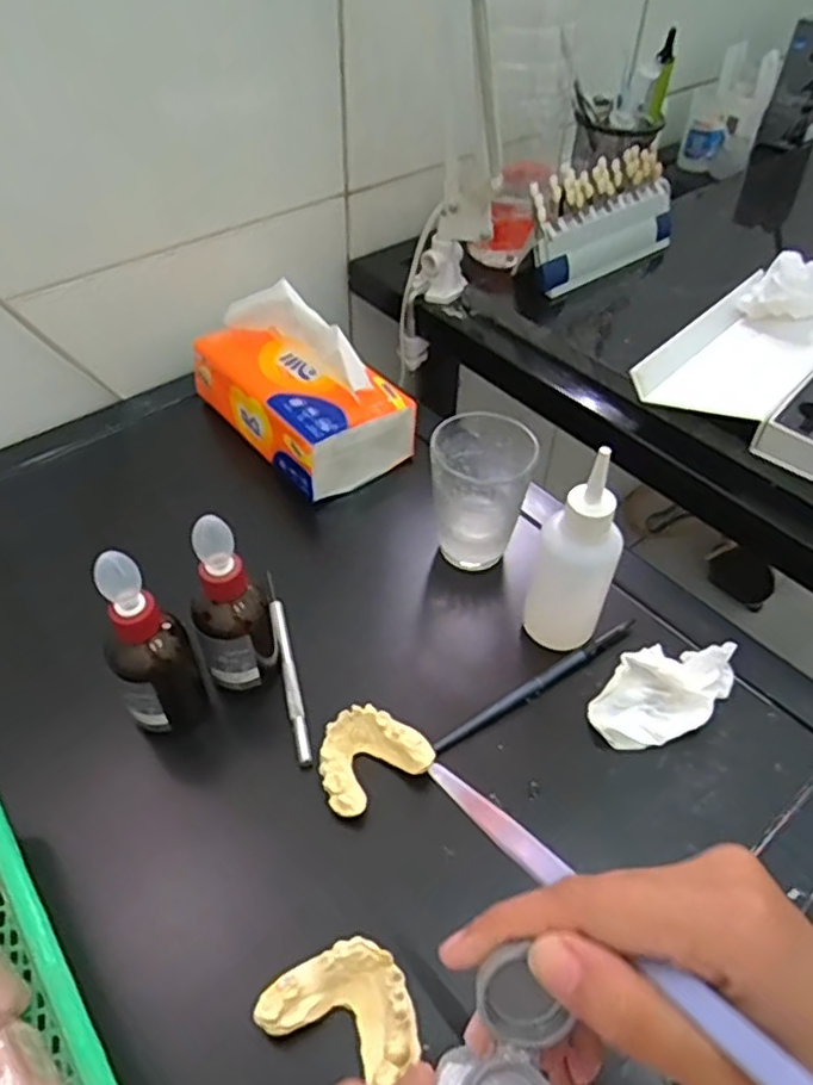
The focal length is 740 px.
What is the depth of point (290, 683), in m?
0.456
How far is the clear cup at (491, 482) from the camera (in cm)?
50.2
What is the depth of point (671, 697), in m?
0.441
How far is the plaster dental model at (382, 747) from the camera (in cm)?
41.1
